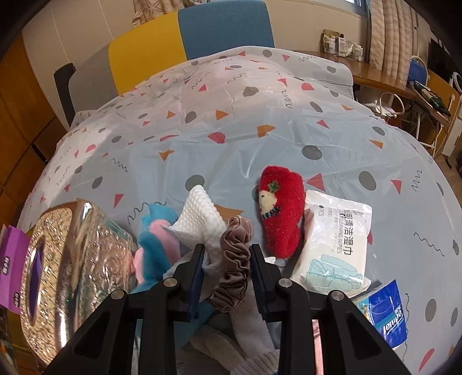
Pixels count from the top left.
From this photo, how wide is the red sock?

About 43 millimeters.

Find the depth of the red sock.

About 169 millimeters.

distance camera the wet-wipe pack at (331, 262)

About 123 millimeters.

